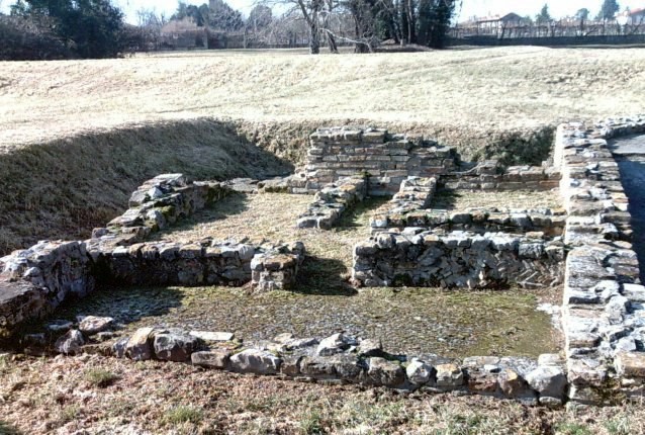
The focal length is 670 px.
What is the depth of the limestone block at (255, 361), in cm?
420.3
